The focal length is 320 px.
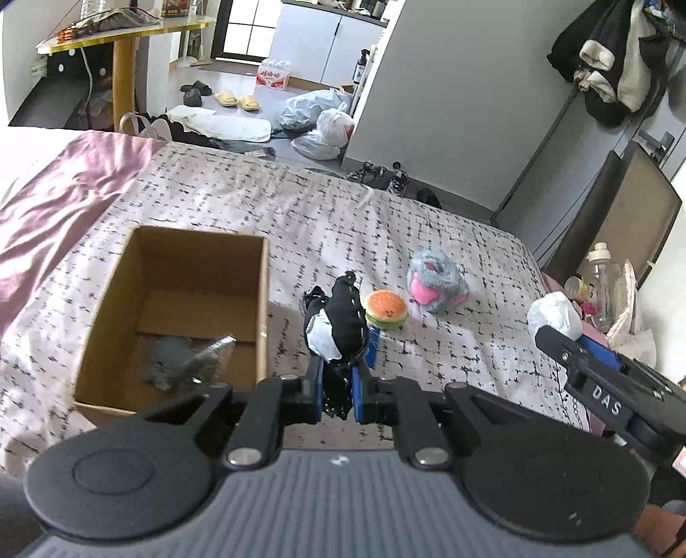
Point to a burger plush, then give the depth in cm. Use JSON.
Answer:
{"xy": [385, 309], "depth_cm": 40.1}

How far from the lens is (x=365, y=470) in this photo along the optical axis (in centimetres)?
5.6

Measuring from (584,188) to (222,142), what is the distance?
1.699 meters

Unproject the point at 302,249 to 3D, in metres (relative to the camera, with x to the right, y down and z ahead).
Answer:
(-0.055, -0.056, 0.473)

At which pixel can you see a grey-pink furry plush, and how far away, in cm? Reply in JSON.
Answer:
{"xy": [435, 281], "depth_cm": 43.0}

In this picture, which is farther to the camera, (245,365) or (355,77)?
(355,77)

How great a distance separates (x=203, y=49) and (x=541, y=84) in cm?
292.2

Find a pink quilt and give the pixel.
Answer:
(64, 193)

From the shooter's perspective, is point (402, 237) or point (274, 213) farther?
point (402, 237)

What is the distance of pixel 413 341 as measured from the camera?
1.362 ft

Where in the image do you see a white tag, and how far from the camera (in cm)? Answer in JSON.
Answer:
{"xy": [323, 338], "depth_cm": 13.8}

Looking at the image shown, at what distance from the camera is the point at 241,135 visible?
58.37 inches

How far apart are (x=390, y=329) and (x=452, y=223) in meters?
0.327

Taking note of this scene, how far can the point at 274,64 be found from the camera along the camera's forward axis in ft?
6.573

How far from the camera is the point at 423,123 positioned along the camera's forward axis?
135.1cm

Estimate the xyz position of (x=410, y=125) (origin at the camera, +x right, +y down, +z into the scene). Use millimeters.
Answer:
(343, -775, 1368)

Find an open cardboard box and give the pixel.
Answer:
(257, 309)

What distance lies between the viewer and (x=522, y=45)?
935 millimetres

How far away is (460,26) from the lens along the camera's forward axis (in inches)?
37.31

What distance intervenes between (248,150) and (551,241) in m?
1.502

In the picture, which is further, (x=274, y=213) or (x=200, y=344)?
(x=274, y=213)

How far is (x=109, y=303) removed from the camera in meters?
0.239

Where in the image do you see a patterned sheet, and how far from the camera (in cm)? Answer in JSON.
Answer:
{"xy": [257, 206], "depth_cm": 50.6}
